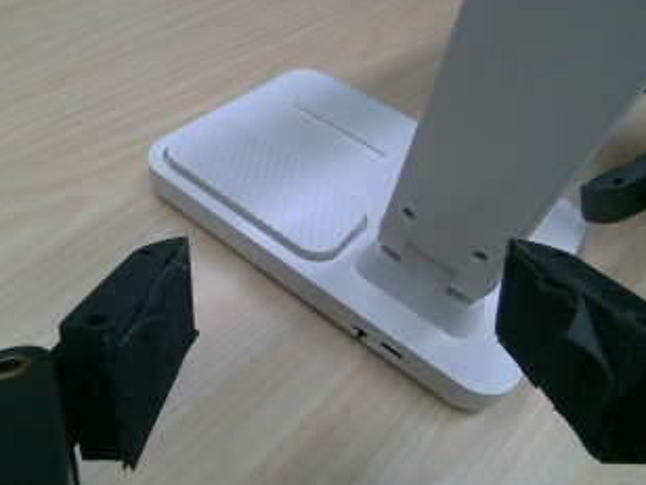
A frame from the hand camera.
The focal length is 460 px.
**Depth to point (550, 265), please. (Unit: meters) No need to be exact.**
0.09 m

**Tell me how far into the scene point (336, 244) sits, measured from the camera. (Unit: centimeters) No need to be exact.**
17 cm

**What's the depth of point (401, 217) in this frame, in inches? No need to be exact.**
6 in

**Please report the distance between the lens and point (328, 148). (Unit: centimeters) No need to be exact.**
21 cm

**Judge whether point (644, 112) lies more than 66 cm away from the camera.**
Nope

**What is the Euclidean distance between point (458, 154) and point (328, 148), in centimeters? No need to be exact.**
10 cm

